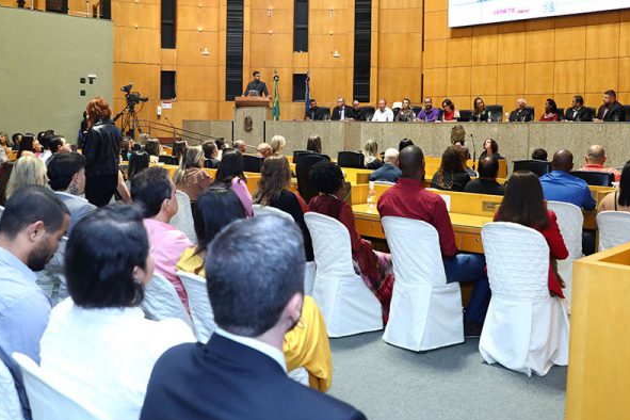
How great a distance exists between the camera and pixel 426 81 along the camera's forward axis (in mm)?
16371

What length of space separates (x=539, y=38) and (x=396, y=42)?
4.00m

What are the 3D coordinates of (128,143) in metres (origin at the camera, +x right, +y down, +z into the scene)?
(-2.70, -0.97, 10.03)

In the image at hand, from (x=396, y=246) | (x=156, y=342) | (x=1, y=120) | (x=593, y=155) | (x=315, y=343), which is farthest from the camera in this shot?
(x=1, y=120)

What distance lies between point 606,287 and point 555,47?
12.4 metres

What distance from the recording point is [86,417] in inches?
58.2

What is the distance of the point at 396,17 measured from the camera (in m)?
17.0

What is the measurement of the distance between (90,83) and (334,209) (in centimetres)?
1094

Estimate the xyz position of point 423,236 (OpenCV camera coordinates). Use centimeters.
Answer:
(68, 16, 432)

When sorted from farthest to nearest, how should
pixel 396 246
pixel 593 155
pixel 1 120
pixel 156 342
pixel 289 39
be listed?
pixel 289 39
pixel 1 120
pixel 593 155
pixel 396 246
pixel 156 342

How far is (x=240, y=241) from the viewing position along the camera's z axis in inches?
56.7

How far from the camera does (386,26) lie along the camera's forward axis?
55.8 feet

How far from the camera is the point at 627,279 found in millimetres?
2641

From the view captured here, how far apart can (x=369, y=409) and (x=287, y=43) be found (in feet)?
49.8

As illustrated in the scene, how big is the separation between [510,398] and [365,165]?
5603mm

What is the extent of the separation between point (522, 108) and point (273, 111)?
5.45 m

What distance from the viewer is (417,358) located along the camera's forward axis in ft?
14.1

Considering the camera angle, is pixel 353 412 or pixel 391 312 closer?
pixel 353 412

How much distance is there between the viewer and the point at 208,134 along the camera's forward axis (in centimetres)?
1605

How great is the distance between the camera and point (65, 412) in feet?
4.99

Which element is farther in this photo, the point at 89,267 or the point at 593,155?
the point at 593,155

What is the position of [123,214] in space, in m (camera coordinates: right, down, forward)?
(-0.52, 0.01, 1.88)

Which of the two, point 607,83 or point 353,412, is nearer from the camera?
point 353,412
